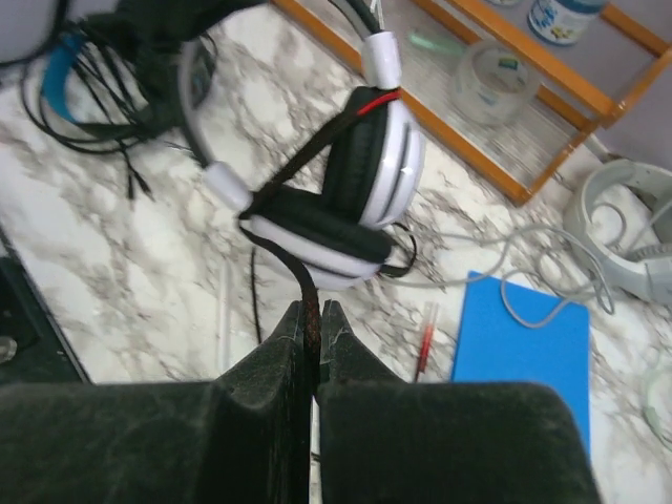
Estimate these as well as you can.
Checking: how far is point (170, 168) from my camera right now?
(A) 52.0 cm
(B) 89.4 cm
(A) 52.0 cm

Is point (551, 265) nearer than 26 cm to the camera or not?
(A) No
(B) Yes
(A) No

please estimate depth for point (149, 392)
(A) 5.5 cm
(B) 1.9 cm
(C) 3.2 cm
(C) 3.2 cm

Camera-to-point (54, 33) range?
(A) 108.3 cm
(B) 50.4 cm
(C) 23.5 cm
(B) 50.4 cm

